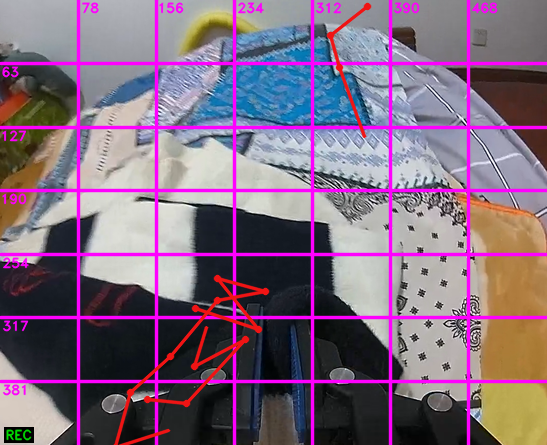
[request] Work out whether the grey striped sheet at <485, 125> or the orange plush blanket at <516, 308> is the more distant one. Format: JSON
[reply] {"estimate": "grey striped sheet"}
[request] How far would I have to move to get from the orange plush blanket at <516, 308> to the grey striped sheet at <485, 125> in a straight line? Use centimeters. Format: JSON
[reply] {"estimate_cm": 26.7}
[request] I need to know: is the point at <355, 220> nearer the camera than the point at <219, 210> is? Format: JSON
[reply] {"estimate": false}
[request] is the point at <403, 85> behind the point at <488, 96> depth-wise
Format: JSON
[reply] {"estimate": false}
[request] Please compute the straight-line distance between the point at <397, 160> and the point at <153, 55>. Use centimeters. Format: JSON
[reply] {"estimate_cm": 146.8}
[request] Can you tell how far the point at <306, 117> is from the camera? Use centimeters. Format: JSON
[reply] {"estimate_cm": 40.7}
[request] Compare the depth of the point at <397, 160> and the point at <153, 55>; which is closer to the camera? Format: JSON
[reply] {"estimate": "point at <397, 160>"}
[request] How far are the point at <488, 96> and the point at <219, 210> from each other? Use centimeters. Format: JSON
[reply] {"estimate_cm": 158.5}
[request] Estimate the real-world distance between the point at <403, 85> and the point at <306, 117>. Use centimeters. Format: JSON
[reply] {"estimate_cm": 18.1}
